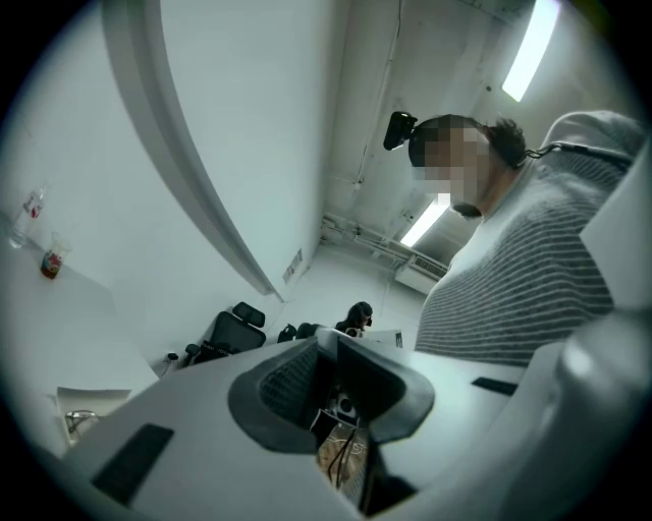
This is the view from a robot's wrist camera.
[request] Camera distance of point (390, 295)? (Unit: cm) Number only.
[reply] 287.5
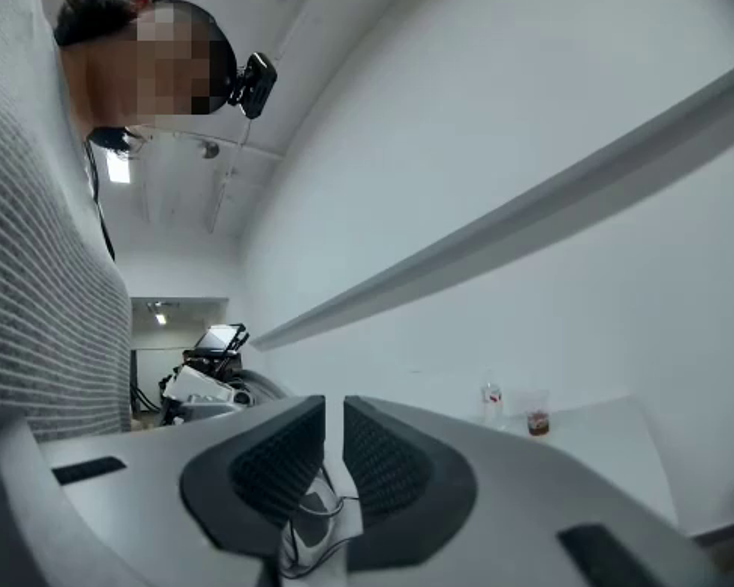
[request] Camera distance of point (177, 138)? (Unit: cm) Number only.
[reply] 144.9
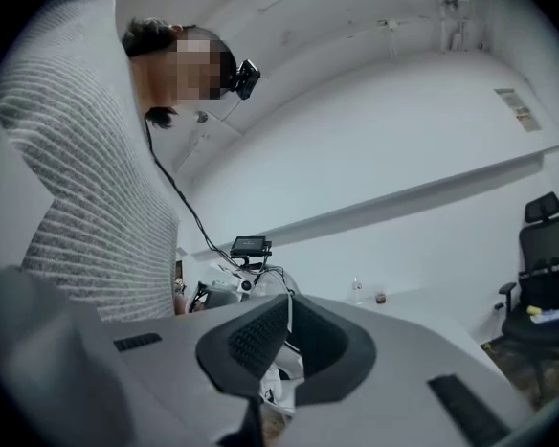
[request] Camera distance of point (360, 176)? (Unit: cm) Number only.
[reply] 99.6
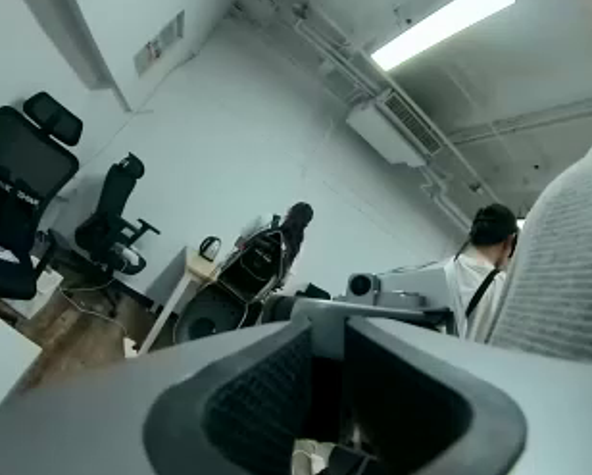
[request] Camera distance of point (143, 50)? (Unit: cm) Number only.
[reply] 166.2
